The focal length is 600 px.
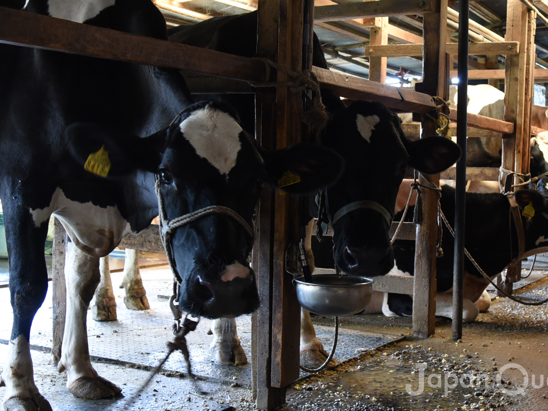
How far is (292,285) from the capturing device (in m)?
2.86

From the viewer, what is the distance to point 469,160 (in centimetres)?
765

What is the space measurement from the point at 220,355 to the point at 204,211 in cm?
166

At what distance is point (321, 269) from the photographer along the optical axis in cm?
478

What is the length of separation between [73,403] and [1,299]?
2.94 metres

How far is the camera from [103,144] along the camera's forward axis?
239 centimetres

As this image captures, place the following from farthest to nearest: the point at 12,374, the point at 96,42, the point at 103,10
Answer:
the point at 103,10
the point at 12,374
the point at 96,42

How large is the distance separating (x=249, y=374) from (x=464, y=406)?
46.8 inches

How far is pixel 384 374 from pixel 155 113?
190cm

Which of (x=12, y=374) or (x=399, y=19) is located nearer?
(x=12, y=374)

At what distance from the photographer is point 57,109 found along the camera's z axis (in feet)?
9.54

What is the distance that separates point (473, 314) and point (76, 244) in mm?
3170

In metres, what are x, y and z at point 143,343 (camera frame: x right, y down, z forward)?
(-0.87, 0.92, 4.04)

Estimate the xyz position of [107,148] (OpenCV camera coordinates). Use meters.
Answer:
(-0.65, -0.23, 2.39)

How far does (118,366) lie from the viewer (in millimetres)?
3496

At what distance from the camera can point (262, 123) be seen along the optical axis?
2.82 meters

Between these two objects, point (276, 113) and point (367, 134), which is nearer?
point (276, 113)

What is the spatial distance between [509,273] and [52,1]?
4895 mm

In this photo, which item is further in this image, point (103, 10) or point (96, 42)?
point (103, 10)

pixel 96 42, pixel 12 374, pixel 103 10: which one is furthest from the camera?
pixel 103 10

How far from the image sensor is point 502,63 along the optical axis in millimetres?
13426

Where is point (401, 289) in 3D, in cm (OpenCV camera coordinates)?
(99, 65, 466)

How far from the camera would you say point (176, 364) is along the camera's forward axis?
356 cm
